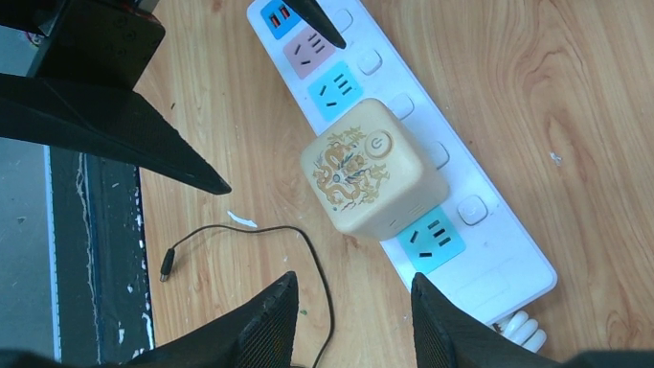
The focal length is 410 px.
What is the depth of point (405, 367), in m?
0.281
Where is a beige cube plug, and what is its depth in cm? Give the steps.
Pixel: (375, 179)
Edges: (333, 123), (406, 225)
Apparent span = √((406 − 333)² + (225 − 123)²) = 125 px
True span ≈ 6.9 cm
Depth = focal length × true span ÷ apparent span = 410 × 6.9 ÷ 125 = 22.6 cm
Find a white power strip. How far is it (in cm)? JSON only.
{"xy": [497, 275], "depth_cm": 23.6}
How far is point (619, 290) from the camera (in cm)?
24.0
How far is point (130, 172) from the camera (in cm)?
39.8
